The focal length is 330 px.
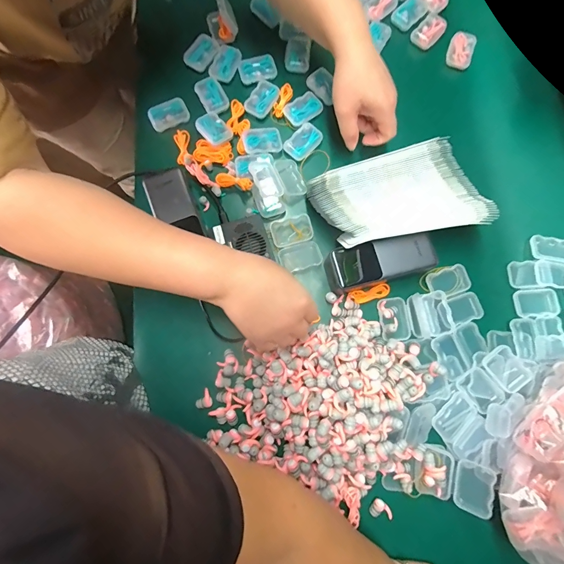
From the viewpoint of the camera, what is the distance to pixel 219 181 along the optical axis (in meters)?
0.46

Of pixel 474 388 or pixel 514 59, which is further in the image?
pixel 514 59

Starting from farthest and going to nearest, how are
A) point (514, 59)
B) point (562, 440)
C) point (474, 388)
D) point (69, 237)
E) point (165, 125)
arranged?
point (514, 59) > point (165, 125) > point (474, 388) > point (562, 440) > point (69, 237)

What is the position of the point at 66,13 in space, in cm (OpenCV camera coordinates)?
(-21.2, -26.5, 32.2)

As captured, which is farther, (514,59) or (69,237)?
(514,59)

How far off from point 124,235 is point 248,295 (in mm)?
122

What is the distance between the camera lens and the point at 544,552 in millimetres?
349

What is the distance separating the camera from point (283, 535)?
22.9 cm

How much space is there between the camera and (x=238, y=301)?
0.32m

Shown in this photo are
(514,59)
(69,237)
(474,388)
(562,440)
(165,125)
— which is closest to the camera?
(69,237)

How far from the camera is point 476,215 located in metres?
0.40

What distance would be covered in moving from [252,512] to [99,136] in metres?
0.70

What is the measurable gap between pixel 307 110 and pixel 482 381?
17.46 inches

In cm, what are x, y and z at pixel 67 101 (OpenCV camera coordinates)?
(-36.5, -30.7, 55.6)

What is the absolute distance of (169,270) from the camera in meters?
0.30

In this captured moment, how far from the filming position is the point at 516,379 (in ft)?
1.30

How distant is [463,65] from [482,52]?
5.1cm

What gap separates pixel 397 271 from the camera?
39.9cm

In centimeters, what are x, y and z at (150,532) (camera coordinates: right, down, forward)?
(-5.8, 11.0, 14.4)

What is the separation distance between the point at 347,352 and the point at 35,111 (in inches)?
24.41

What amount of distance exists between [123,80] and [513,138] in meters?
0.68

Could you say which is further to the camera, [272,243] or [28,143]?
[272,243]

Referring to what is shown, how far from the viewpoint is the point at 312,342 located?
0.40 metres
